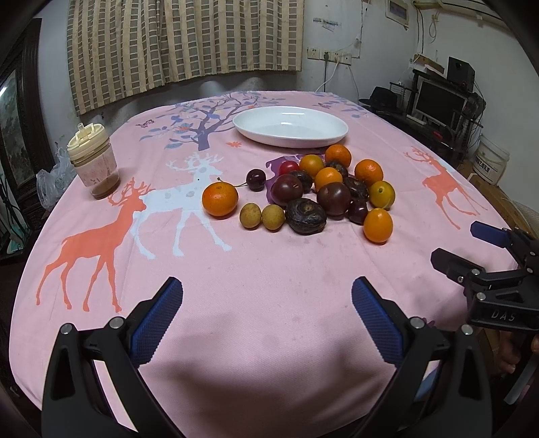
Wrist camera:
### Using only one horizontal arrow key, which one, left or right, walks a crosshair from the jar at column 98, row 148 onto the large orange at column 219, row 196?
right

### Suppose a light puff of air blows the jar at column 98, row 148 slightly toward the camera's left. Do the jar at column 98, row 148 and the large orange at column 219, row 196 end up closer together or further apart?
further apart

